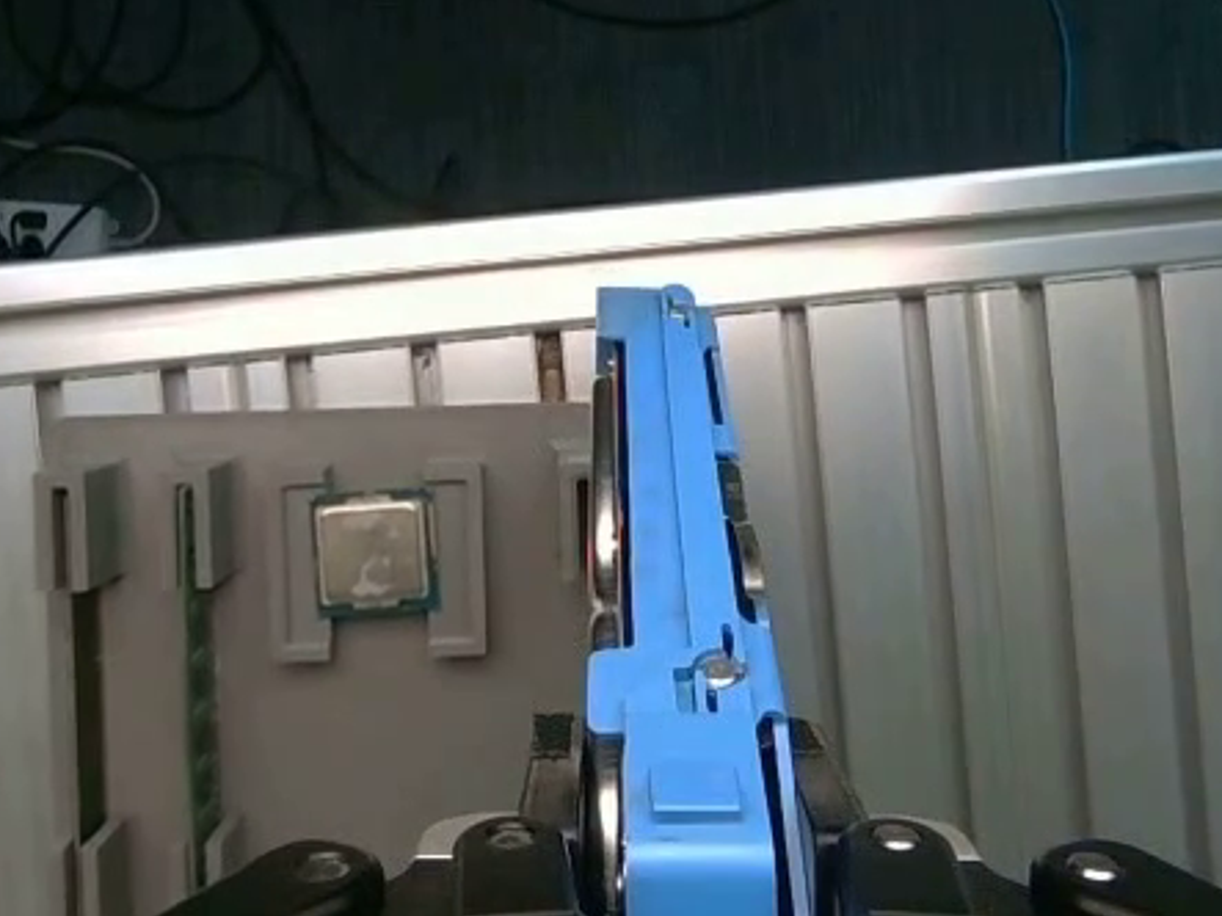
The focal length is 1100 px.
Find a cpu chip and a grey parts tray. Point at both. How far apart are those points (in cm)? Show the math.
Cpu chip: at (371, 555), depth ≈ 33.0 cm
Grey parts tray: at (371, 740), depth ≈ 34.1 cm
Offset across the image ≈ 6.1 cm
Depth offset = 34.1 - 33.0 = 1.1 cm
Distance = √(offset across the image² + depth offset²) = √(6.1² + 1.1²) = 6.2 cm
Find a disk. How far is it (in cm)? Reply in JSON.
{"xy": [666, 575], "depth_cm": 15.5}
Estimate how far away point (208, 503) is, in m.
0.319
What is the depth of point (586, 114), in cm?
118.3
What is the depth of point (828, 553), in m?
0.355
